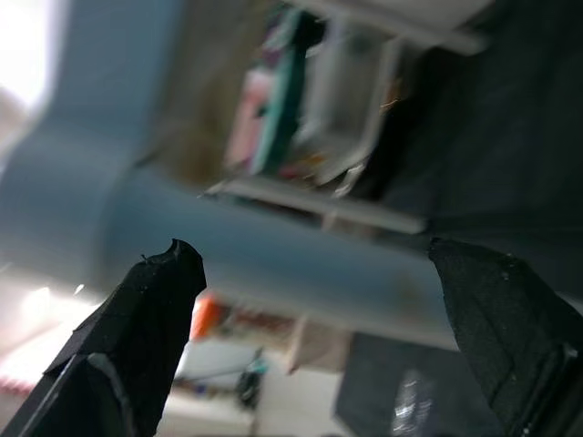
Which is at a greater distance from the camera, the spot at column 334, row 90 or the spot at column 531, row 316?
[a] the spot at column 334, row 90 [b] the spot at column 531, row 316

a

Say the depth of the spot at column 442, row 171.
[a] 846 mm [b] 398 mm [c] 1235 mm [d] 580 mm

a

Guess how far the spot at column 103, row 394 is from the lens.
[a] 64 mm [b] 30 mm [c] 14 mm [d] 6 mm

a

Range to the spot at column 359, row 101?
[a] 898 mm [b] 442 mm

a

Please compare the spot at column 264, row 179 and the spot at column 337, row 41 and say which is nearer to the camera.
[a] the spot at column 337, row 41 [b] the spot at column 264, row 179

b

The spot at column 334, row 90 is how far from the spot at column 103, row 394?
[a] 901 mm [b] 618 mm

a

